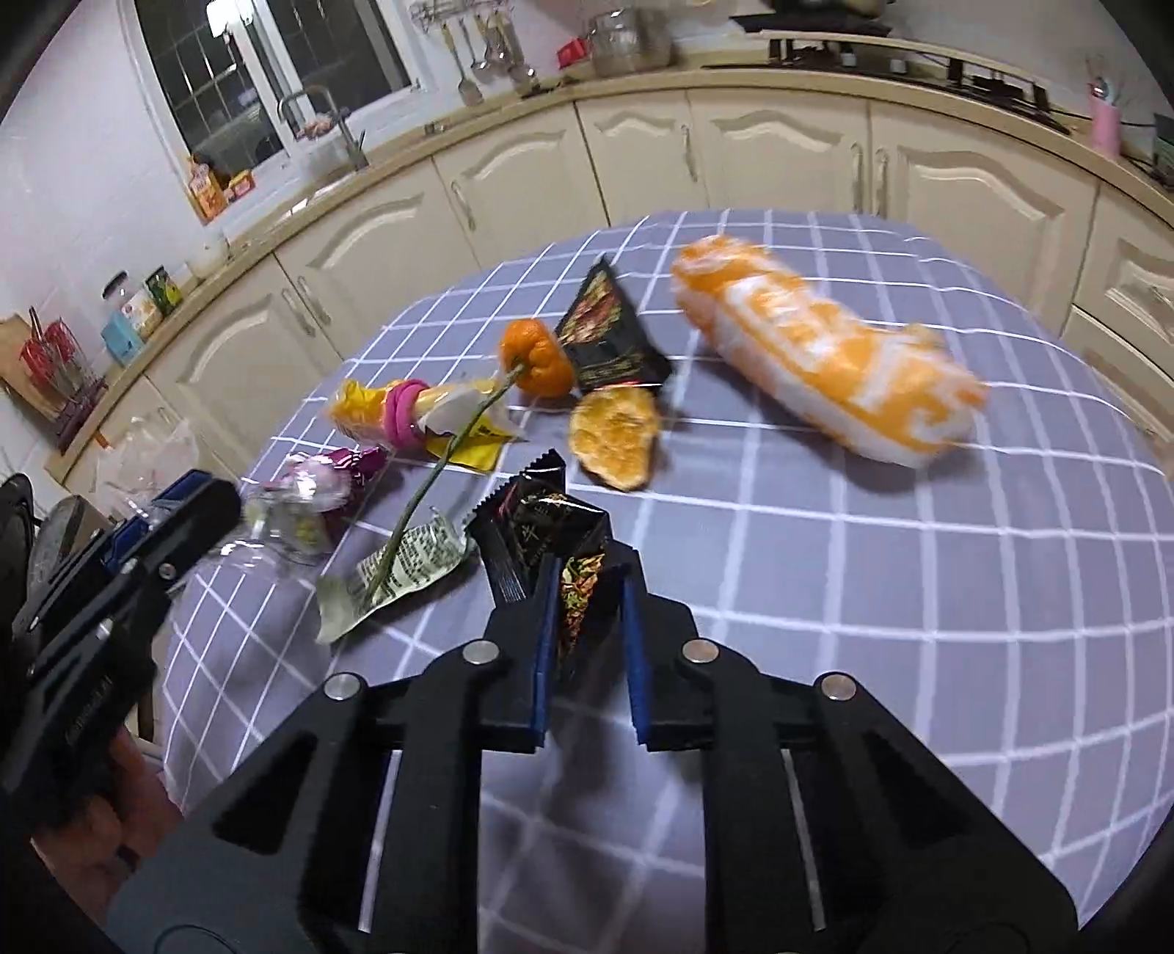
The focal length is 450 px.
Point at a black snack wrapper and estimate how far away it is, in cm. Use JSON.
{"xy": [544, 528], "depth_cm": 13.1}
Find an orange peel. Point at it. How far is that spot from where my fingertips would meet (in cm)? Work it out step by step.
Where the fingertips would meet: pixel (593, 578), depth ≈ 12.9 cm
Orange peel: pixel (617, 437), depth ≈ 17.0 cm
Ahead = object depth - fingertip depth = 17.0 - 12.9 = 4.1 cm
Right of the fingertips ≈ 0.9 cm
Down from the fingertips ≈ -4.2 cm
Distance = sqrt(ahead^2 + right^2 + down^2) = sqrt(4.1^2 + 0.9^2 + (-4.2)^2) = 5.9 cm
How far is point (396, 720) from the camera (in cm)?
6.5
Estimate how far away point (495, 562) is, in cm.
13.5
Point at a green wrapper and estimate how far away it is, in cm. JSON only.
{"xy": [410, 562], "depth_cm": 15.9}
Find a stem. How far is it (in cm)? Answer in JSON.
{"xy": [425, 486], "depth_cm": 18.4}
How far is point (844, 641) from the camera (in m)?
0.108
